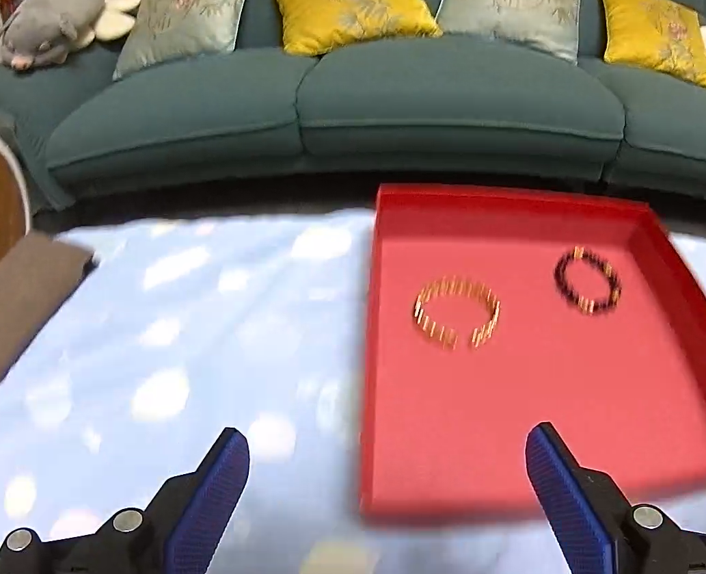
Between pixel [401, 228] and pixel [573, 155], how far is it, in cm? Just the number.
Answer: 68.0
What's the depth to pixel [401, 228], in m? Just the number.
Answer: 0.348
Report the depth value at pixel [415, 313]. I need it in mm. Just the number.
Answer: 290
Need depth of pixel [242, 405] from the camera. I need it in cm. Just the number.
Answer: 25.1
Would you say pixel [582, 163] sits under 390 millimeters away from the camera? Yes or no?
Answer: no
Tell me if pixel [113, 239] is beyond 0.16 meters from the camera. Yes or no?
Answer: yes
